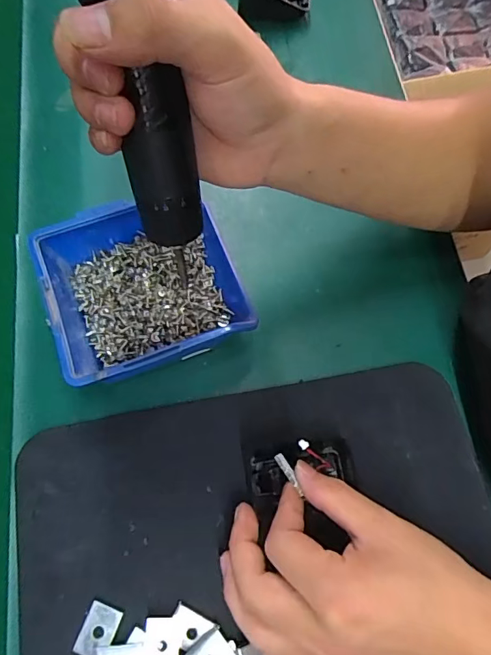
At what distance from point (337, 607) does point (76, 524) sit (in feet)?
0.56

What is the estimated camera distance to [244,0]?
0.43 m

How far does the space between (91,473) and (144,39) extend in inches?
9.88

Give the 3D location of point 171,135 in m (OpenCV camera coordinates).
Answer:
(-0.034, -0.087, 0.210)

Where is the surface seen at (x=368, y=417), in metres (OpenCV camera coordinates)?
(0.085, 0.062, 0.320)

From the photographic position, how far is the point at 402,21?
75.9 cm

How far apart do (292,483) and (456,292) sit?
19.8 centimetres

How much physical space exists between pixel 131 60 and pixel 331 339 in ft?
0.77

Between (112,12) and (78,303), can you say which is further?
(78,303)

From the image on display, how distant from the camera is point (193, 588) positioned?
28.3 centimetres

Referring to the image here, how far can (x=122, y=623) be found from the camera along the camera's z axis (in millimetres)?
274

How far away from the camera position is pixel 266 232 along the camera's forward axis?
0.37 metres

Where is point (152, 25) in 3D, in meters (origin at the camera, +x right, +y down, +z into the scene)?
(-0.032, -0.105, 0.161)

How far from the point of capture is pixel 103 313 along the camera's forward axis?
12.78 inches

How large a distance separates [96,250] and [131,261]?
1.05 inches

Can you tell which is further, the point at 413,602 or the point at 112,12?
the point at 413,602

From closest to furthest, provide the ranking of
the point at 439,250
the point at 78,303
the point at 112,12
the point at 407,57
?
the point at 112,12 → the point at 78,303 → the point at 439,250 → the point at 407,57

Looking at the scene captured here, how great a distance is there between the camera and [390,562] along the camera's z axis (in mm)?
222

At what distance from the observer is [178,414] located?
322 mm

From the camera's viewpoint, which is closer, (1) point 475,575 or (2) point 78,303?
(1) point 475,575

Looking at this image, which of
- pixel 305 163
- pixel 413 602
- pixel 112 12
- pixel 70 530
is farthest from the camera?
pixel 70 530

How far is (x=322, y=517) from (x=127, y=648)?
13.8 centimetres

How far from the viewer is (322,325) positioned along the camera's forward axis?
1.151 feet
